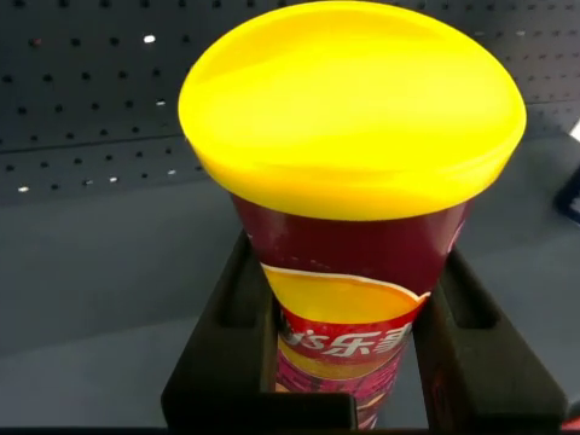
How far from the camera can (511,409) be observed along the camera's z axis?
0.06m

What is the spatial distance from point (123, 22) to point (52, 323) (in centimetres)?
21.3

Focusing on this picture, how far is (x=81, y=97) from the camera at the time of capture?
0.31 metres

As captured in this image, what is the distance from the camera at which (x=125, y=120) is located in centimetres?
33.6

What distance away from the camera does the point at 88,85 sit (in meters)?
0.31

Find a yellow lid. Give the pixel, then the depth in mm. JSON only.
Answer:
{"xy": [351, 109], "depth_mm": 60}

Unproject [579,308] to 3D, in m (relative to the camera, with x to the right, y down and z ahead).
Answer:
(0.235, 0.074, 0.303)

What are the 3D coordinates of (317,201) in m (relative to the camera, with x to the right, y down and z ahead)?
(0.004, -0.002, 0.055)

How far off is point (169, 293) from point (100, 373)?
0.07m

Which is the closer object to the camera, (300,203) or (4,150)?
(300,203)

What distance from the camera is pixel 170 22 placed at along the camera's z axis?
0.30m

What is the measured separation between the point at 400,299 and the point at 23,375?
0.25 metres

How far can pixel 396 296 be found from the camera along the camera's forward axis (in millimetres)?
73

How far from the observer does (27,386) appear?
230 millimetres

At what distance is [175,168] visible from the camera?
37.9 cm

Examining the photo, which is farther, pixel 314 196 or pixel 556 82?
pixel 556 82

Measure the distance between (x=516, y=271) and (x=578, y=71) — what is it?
316mm

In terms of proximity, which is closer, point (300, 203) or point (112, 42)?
point (300, 203)
